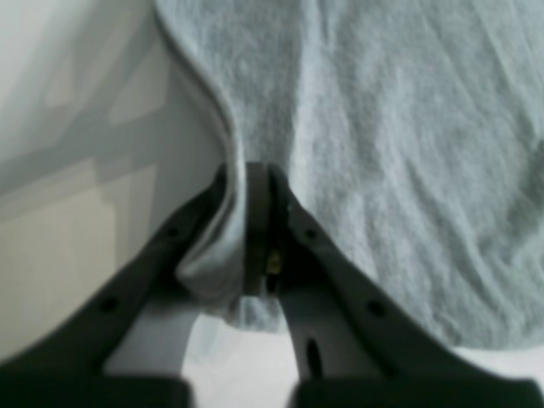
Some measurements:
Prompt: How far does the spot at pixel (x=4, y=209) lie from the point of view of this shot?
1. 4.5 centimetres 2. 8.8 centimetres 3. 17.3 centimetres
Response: 2. 8.8 centimetres

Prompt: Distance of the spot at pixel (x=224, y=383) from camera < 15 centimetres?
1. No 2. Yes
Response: 2. Yes

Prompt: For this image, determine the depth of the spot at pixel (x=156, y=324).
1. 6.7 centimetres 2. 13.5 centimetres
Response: 1. 6.7 centimetres

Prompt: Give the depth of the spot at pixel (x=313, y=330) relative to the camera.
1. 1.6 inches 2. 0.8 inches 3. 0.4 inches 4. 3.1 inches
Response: 4. 3.1 inches

